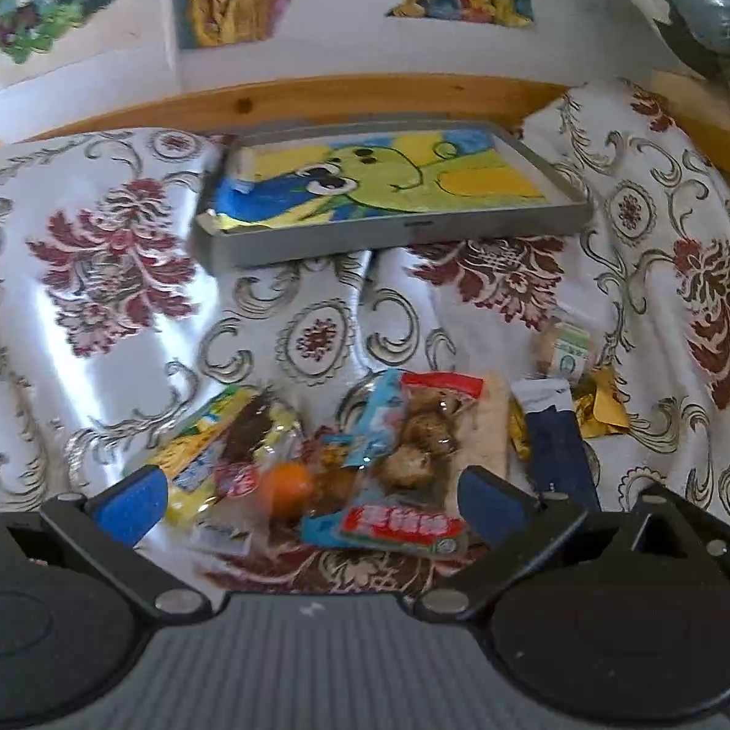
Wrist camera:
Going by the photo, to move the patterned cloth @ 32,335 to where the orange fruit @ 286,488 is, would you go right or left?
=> right
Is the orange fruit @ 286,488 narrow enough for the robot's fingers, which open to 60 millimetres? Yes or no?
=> yes
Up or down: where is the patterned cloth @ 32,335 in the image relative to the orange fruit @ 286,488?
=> up
